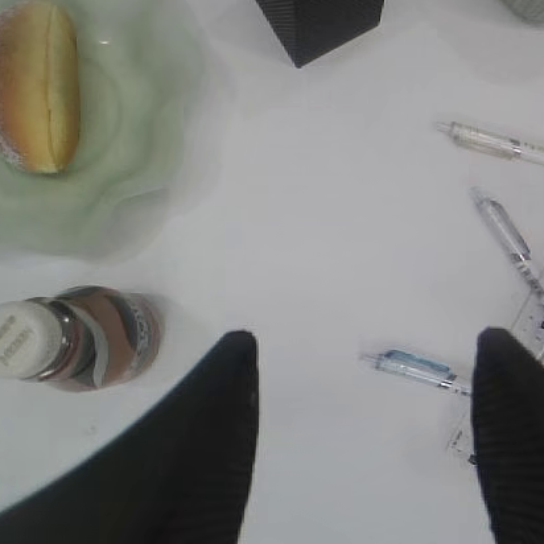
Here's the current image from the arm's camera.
How far to the side of the end effector does the grey pen at [494, 214] lie (centimetres)? Tell me briefly.
For the grey pen at [494, 214]: 9.4cm right.

remaining gripper advance to the bread at [19, 62] (centimetres)? Tell me briefly.
30.0cm forward.

lateral/vertical alignment correction for the bread at [19, 62]
Use centimetres. Reply in plain English.
20.7cm left and 1.1cm up to line up with the bread at [19, 62].

Say whether the bottle at [90, 338] is less than 50cm from the pincer tips. True or false?
True.

